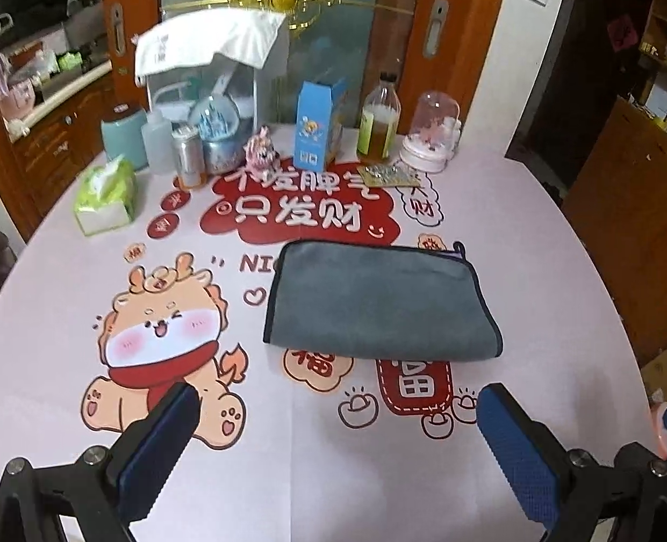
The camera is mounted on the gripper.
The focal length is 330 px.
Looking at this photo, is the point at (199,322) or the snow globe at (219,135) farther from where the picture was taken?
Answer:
Of the two, the point at (199,322) and the snow globe at (219,135), the farther is the snow globe at (219,135).
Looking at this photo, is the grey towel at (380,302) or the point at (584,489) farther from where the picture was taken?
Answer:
Of the two, the grey towel at (380,302) and the point at (584,489), the farther is the grey towel at (380,302).
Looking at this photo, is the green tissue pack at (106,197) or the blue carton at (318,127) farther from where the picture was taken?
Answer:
Of the two, the green tissue pack at (106,197) and the blue carton at (318,127), the farther is the blue carton.
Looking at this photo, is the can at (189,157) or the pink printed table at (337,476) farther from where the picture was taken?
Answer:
Of the two, the can at (189,157) and the pink printed table at (337,476), the farther is the can.
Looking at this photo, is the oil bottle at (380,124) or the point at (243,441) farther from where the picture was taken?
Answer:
Of the two, the oil bottle at (380,124) and the point at (243,441), the farther is the oil bottle at (380,124).
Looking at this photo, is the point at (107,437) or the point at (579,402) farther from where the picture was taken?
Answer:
Of the two, the point at (107,437) and the point at (579,402), the farther is the point at (579,402).
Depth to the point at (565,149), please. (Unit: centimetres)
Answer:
From the lens, the point at (565,149) is about 239.7 cm away.
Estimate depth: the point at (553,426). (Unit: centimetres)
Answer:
Measured from the camera, the point at (553,426) is 33.2 cm away.
